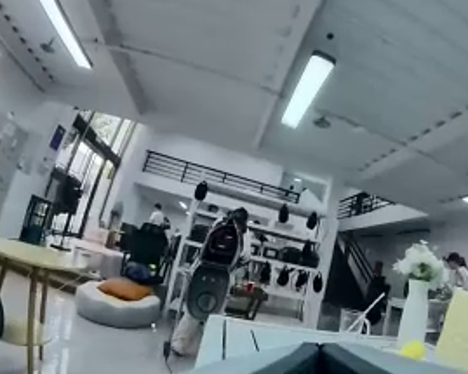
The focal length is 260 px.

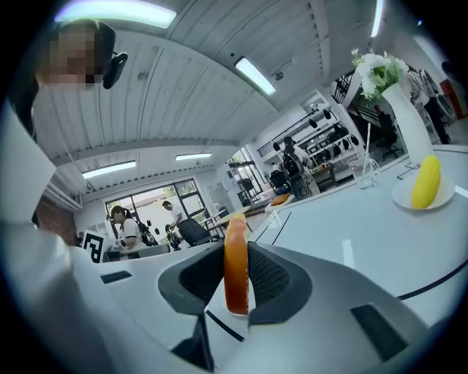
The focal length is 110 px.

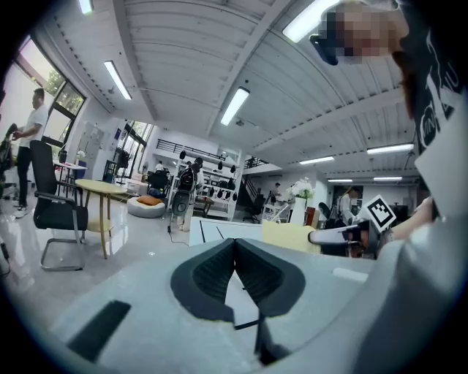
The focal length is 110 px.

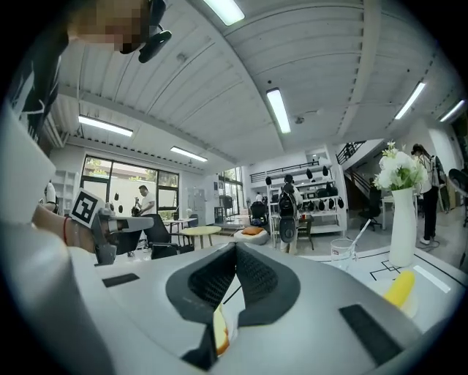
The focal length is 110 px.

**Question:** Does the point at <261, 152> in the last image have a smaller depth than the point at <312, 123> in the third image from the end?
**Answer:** Nope.

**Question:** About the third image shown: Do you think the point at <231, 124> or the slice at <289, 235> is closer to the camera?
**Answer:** The slice at <289, 235>.

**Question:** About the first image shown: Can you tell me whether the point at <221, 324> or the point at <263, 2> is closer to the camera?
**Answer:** The point at <221, 324>.

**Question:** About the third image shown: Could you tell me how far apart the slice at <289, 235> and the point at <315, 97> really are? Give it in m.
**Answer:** Approx. 2.50 metres.

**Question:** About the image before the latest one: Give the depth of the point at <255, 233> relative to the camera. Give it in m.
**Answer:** Approx. 0.53 metres.

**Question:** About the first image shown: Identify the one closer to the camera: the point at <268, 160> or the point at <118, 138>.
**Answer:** The point at <268, 160>.

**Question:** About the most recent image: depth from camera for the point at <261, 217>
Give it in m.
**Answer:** Approx. 3.58 metres.

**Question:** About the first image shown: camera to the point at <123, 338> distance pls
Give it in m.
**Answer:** Approx. 2.43 metres.

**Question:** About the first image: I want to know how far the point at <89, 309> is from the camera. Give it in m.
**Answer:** Approx. 2.59 metres.

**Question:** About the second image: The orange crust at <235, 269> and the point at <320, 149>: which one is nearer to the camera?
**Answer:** The orange crust at <235, 269>.

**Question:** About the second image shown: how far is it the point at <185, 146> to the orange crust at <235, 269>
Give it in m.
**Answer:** Approx. 3.20 metres.

